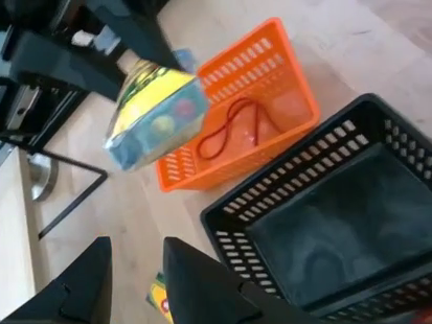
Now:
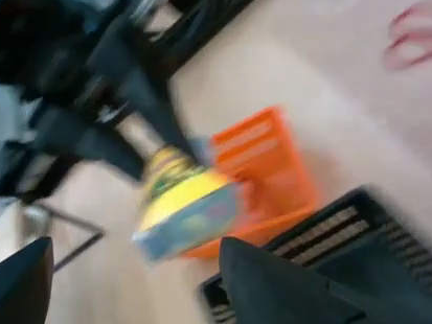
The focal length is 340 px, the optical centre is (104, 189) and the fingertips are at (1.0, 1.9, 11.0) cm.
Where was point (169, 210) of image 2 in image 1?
[136, 116]
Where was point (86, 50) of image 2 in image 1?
out of view
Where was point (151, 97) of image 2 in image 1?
[122, 10]
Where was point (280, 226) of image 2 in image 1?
[280, 145]
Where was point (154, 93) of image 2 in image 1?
[125, 6]
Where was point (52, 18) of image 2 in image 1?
out of view
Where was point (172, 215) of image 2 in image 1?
[138, 120]
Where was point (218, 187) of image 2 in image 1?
[182, 85]
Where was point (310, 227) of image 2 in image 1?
[308, 146]
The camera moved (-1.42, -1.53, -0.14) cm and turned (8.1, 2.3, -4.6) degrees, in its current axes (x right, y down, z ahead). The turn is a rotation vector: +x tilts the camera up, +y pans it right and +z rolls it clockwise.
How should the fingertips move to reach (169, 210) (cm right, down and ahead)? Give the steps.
Same point in image 1: (136, 116)
Lens distortion: small
Without the rotation = (136, 116) rotated by (-8.1, -2.3, 4.6) degrees = (125, 167)
Shift in x = 125 − 169 = -44 px
Pixels from centre = 125 − 104 = 21 px
Depth = (focal length × move right − pixels from centre × move ahead) / shift = (340 × (-1.42) − 21 × (-0.14)) / (-44) = (-482.8 − (-2.94)) / (-44) = -479.86 / (-44) = 10.9 cm
Right of the camera = (x − centre x) × depth / focal length = (169 − 104) × 10.9 / 340 = 2.1 cm
Down from the camera = (y − centre y) × depth / focal length = (210 − 189) × 10.9 / 340 = 0.7 cm
Offset = (right, down, depth) − fingertips = (2.1, 0.7, 10.9) − (1.0, 1.9, 11.0) = (1.1, -1.2, -0.1) cm
Is that point where the fingertips would close? maybe
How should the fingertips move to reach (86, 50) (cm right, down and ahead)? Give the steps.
Same point in image 1: out of view, so can't triangulate
Depth by eye ≈ 16.8 cm
Right of the camera = (x − centre x) × depth / focal length = (86 − 104) × 16.8 / 340 = -0.9 cm
Down from the camera = (y − centre y) × depth / focal length = (50 − 189) × 16.8 / 340 = -6.9 cm
Offset = (right, down, depth) − fingertips = (-0.9, -6.9, 16.8) − (1.0, 1.9, 11.0) = (-1.9, -8.8, 5.8) cm
Is that point where the fingertips would close? no
